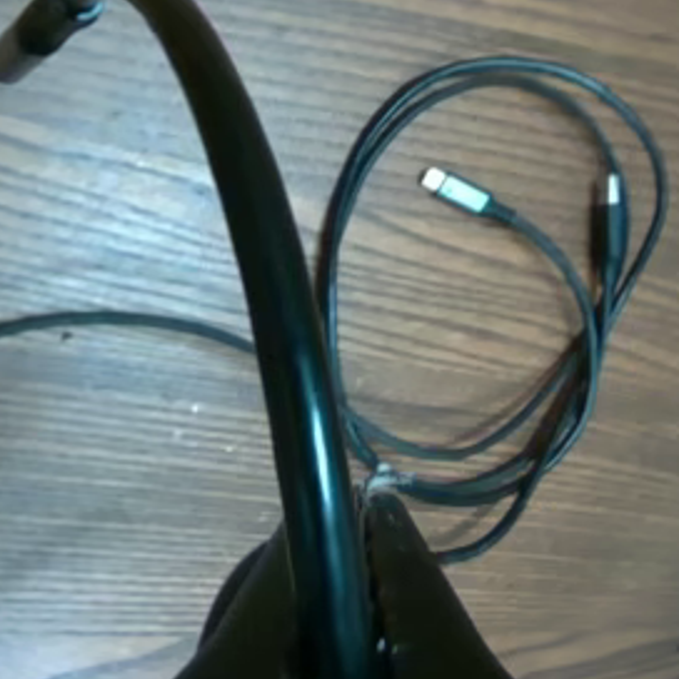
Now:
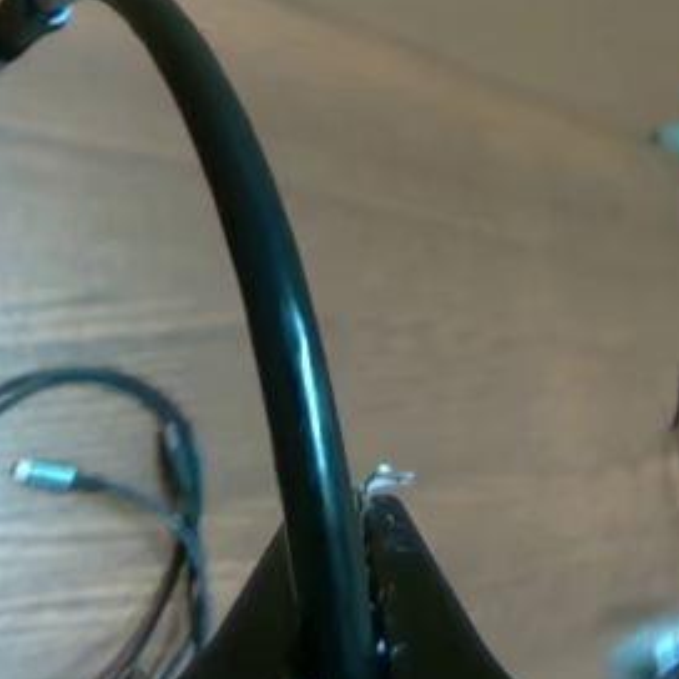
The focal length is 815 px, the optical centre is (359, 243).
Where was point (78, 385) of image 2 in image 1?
[521, 93]
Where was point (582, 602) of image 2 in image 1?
out of view
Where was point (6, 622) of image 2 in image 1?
[413, 330]
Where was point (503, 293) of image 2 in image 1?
out of view
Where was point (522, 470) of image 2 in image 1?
out of view
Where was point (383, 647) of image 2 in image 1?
on the gripper
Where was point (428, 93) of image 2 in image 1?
out of view
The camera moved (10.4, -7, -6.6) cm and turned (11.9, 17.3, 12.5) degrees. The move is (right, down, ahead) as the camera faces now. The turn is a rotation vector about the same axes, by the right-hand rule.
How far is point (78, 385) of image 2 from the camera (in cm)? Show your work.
In image 1: (521, 93)
Lens distortion: small
Without the rotation = (521, 93) rotated by (-11.9, -17.3, -12.5) degrees = (256, 261)
Shift in x = 256 - 78 = 178 px
Pixels from centre = 256 - 359 = -103 px
Depth = (focal length · move right - pixels from centre · move ahead) / shift = (815 · 10.4 - (-103) · (-6.6)) / 178 = (8476 - 679.8) / 178 = 7796.2 / 178 = 43.8 cm
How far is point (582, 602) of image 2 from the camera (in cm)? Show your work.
In image 1: out of view, so can't triangulate
Depth by eye ≈ 64.2 cm
